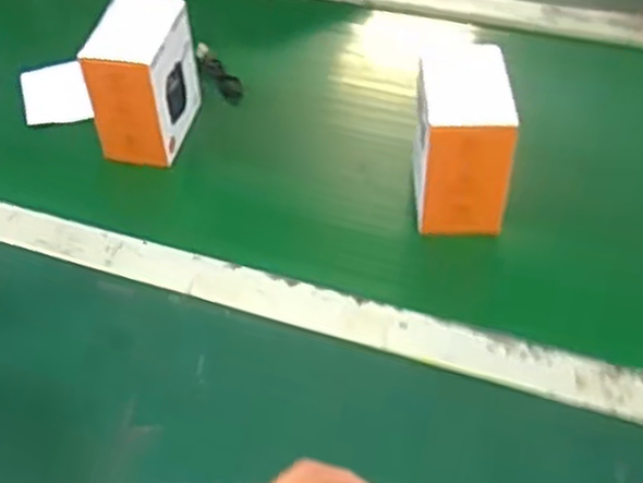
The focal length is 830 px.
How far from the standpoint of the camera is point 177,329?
23.42 inches

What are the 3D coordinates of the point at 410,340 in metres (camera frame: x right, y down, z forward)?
(0.063, 0.070, 0.591)

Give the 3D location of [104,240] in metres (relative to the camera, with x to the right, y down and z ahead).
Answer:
(-0.177, -0.001, 0.662)

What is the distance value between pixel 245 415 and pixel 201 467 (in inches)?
1.77

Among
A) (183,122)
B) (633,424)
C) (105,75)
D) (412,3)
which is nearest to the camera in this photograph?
(633,424)

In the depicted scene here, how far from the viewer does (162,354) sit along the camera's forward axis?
57.9 centimetres

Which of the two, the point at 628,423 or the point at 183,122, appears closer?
the point at 628,423

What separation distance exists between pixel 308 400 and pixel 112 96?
0.304 m

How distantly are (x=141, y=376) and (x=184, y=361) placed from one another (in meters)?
0.032

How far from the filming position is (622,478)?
20.54 inches

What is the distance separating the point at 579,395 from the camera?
0.554 metres

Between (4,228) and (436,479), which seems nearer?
(436,479)

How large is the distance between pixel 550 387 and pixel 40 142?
0.517 meters

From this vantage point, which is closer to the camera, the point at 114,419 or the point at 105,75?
the point at 114,419

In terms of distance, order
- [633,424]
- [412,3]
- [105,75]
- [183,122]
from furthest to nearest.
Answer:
[412,3] > [183,122] > [105,75] > [633,424]

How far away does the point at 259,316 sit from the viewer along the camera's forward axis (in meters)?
0.607

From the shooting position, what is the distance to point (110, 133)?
70.2 centimetres

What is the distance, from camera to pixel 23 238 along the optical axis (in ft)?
2.163

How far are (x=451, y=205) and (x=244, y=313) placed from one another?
0.577 feet

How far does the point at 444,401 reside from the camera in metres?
0.569

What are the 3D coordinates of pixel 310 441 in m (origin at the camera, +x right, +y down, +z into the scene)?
(-0.008, 0.134, 0.554)

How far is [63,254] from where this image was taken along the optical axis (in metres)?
0.648

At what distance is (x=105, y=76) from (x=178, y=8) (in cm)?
9.3
